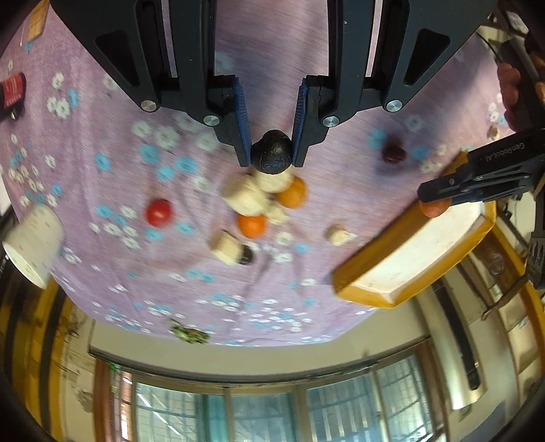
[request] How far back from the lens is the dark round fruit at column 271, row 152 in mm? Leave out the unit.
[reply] 105
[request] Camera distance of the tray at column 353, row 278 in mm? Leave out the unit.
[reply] 291
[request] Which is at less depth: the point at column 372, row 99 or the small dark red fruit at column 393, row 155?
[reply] point at column 372, row 99
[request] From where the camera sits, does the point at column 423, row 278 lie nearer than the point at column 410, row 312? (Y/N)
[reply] Y
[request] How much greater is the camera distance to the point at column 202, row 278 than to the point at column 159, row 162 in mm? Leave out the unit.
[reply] 129
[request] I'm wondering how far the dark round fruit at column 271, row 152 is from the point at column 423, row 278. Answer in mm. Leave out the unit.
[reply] 462
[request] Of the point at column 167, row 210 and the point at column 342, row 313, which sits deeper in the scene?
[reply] point at column 342, row 313
